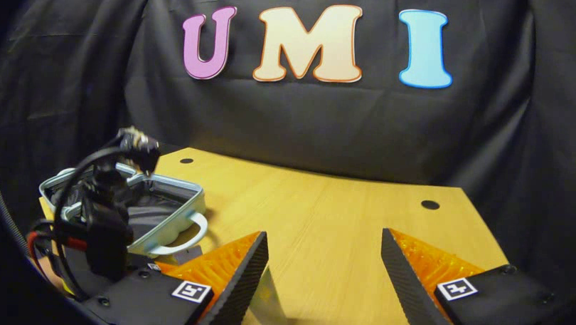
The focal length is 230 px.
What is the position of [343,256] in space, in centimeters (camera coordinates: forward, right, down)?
(40.9, 10.1, 21.5)

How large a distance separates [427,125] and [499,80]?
369 mm

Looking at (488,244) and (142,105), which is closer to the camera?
(488,244)

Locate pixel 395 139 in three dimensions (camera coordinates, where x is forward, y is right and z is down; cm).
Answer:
(66.6, 34.1, -7.8)

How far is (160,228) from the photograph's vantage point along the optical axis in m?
0.364

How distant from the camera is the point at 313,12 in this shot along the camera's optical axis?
0.615 m

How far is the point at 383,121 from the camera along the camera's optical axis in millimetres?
660

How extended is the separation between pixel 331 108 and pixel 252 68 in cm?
32.5

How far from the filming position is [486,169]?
60.8cm

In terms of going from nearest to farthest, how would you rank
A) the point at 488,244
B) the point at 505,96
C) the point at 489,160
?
1. the point at 488,244
2. the point at 505,96
3. the point at 489,160

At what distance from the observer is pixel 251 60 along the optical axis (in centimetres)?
72.9

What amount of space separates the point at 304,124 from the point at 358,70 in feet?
0.871

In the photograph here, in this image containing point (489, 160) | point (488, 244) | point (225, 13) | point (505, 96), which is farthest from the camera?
point (225, 13)

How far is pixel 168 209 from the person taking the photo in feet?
1.623

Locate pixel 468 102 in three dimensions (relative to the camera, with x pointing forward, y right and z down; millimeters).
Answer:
(547, 583, -203)

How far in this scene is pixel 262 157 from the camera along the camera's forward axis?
844 mm

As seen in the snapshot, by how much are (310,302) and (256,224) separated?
0.822 ft

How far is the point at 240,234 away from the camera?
47.6 cm

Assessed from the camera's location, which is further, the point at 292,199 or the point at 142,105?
the point at 142,105

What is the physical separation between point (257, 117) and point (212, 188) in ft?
1.056

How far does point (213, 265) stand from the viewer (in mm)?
115

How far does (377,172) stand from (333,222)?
30.4cm
